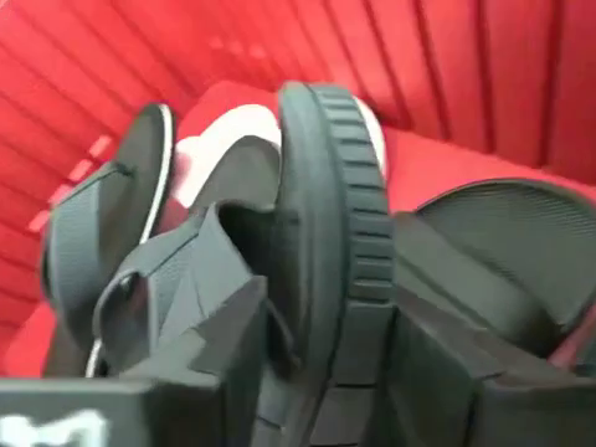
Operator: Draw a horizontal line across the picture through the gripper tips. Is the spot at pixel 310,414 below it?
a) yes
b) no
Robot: a) yes
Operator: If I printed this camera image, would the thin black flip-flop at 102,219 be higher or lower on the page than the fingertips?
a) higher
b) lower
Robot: a) higher
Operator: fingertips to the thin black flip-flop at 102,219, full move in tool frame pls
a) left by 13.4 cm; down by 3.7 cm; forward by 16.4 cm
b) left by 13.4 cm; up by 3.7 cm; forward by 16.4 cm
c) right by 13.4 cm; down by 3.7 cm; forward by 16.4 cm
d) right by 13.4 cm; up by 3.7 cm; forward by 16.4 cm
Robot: a) left by 13.4 cm; down by 3.7 cm; forward by 16.4 cm
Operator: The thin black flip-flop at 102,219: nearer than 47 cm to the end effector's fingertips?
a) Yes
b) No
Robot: a) Yes
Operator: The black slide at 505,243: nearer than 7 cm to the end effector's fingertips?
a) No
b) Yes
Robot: a) No
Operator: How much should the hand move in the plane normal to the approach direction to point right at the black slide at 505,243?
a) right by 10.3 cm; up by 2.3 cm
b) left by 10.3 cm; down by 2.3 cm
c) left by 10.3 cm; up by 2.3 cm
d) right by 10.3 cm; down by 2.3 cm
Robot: d) right by 10.3 cm; down by 2.3 cm
